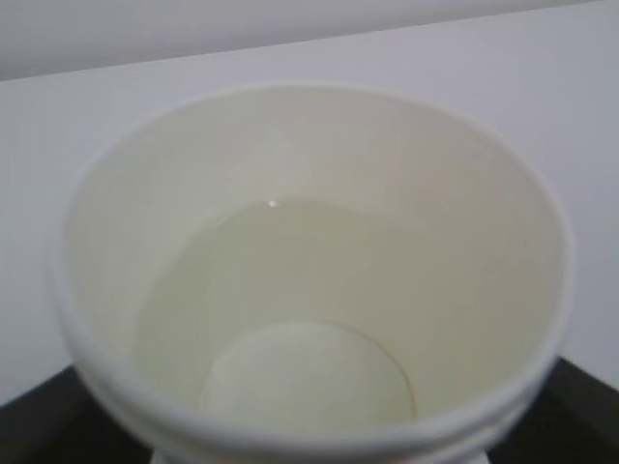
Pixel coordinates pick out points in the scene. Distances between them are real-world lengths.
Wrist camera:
Operator: How distant is the spot at pixel (397, 48) from the spot at pixel (42, 68)?
Robot: 23.9 centimetres
Operator: The spot at pixel (113, 50) farther than the spot at pixel (44, 154) by?
Robot: 10.3 centimetres
Operator: Need depth of the spot at pixel (550, 78) from the camera.
Robot: 30.2 centimetres
Operator: Can you tell me which is farther away, the spot at pixel (608, 357) or the spot at pixel (283, 79)?
Robot: The spot at pixel (283, 79)
Operator: what is distance of the spot at pixel (42, 68) to the camera
Robot: 31.3 centimetres
Operator: So how far away from us is the spot at pixel (397, 48) in this picture?
Robot: 33.9 centimetres
Operator: Estimate, in the real 3D scene, the distance from the spot at pixel (608, 357) to the spot at pixel (550, 78).
Robot: 21.3 centimetres
